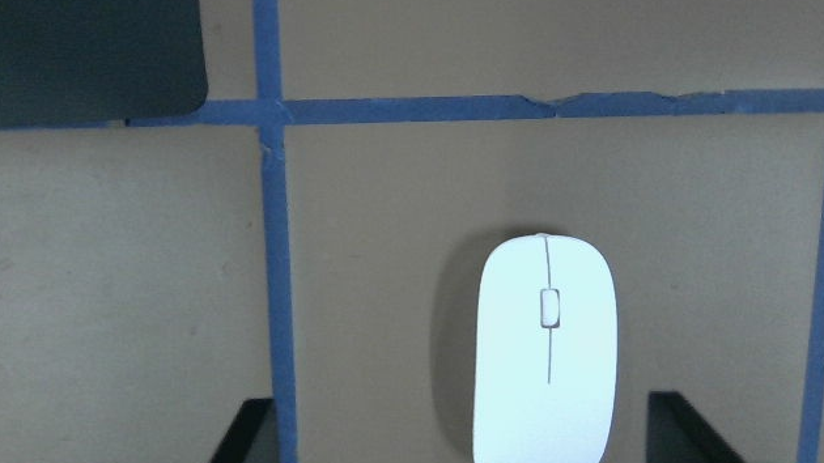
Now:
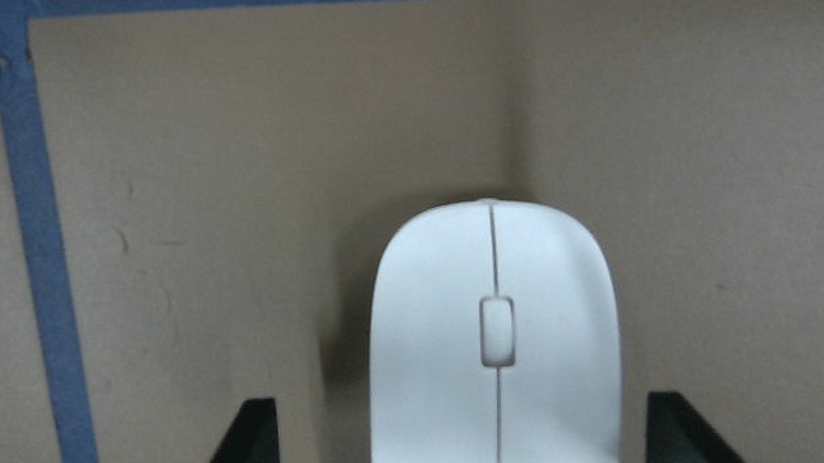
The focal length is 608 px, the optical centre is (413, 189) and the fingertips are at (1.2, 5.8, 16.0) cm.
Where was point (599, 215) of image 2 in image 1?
[604, 243]
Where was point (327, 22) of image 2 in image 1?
[455, 131]
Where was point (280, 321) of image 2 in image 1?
[413, 303]
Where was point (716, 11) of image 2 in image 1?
[672, 130]
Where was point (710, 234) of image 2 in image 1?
[668, 256]
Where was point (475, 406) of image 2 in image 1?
[536, 351]
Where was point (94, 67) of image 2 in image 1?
[320, 153]
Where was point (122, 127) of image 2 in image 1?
[331, 188]
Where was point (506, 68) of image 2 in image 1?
[554, 159]
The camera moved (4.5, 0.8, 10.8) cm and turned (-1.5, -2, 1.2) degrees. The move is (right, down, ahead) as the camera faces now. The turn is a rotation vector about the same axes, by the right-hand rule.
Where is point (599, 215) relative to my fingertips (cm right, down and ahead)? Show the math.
Same point in image 1: (604, 243)
Lens distortion: small, but there's too little parallax to triangulate reliably
Estimated depth ≈ 15.3 cm
Right of the camera = (x − centre x) × depth / focal length = (599 − 413) × 15.3 / 608 = 4.7 cm
Down from the camera = (y − centre y) × depth / focal length = (215 − 189) × 15.3 / 608 = 0.7 cm
Offset = (right, down, depth) − fingertips = (4.7, 0.7, 15.3) − (1.2, 5.8, 16.0) = (3.5, -5.1, -0.7) cm
Between the fingers? no
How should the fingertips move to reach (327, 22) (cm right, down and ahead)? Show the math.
Same point in image 1: (455, 131)
Lens distortion: small
With the camera's turn undone = (455, 131) rotated by (1.5, 2, -1.2) degrees = (475, 114)
Shift in x = 475 − 327 = 148 px
Pixels from centre = 475 − 413 = 62 px
Depth = (focal length × move right − pixels from centre × move ahead) / shift = (608 × 4.5 − 62 × 10.8) / 148 = (2736 − 669.6) / 148 = 2066.4 / 148 = 14.0 cm
Right of the camera = (x − centre x) × depth / focal length = (327 − 413) × 14.0 / 608 = -2.0 cm
Down from the camera = (y − centre y) × depth / focal length = (22 − 189) × 14.0 / 608 = -3.8 cm
Offset = (right, down, depth) − fingertips = (-2.0, -3.8, 14.0) − (1.2, 5.8, 16.0) = (-3.2, -9.6, -2.0) cm
Between the fingers? no
